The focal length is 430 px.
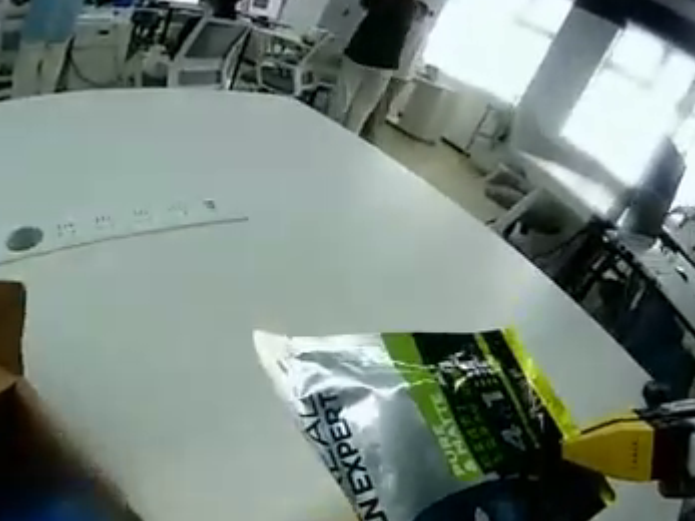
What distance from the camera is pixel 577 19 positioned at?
342.1 centimetres

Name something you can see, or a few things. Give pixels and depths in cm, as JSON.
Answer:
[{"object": "white table", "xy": [169, 305], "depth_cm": 31.8}]

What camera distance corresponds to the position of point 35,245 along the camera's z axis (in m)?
0.32

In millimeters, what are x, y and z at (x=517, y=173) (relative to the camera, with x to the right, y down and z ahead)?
(870, -483, 2054)

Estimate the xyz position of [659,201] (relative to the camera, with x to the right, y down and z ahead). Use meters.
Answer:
(0.697, -0.172, 0.765)

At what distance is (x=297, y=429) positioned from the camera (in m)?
0.26

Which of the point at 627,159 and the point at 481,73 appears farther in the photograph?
the point at 481,73

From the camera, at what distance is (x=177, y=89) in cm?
85.9

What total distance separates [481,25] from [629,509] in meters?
4.83

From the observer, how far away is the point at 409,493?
0.13 metres

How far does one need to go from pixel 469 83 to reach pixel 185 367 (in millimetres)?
4560

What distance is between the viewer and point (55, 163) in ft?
1.47

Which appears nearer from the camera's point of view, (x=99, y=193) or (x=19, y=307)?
(x=19, y=307)

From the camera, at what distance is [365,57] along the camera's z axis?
2411mm

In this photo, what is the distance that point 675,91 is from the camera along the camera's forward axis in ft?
9.91

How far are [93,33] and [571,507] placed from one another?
9.490ft

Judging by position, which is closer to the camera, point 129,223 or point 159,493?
point 159,493

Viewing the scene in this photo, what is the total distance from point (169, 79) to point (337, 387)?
2371 mm
